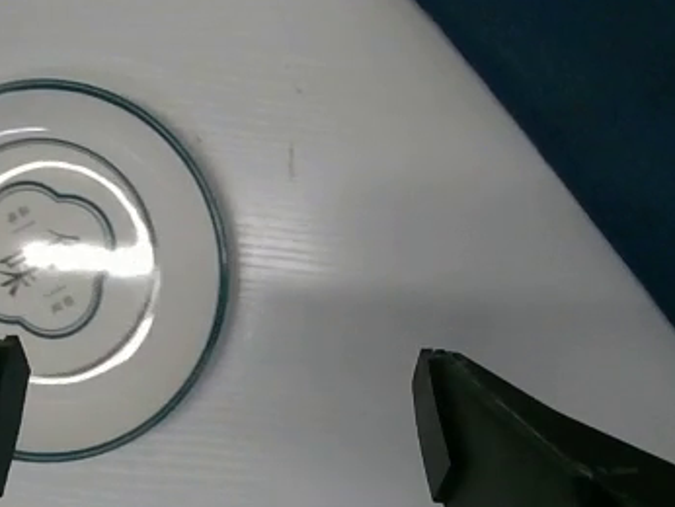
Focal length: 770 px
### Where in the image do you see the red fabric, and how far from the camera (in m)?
This photo doesn't show any red fabric.

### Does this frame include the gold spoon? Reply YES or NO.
NO

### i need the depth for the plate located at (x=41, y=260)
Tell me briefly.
Maybe 0.360 meters.

